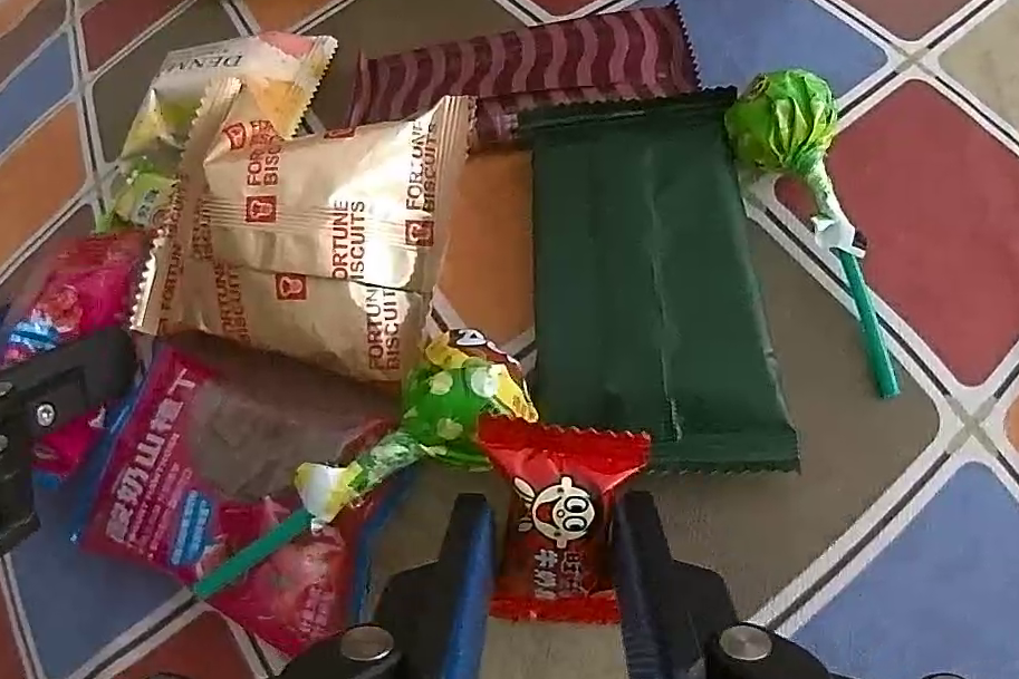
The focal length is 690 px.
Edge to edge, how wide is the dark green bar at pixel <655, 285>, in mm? 46 mm
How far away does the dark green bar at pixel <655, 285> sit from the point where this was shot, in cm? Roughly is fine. 14 cm
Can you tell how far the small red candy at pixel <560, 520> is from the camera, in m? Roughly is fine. 0.11 m
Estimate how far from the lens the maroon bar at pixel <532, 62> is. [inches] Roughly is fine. 7 in
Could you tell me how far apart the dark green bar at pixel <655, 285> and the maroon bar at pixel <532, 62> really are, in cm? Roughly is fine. 8 cm
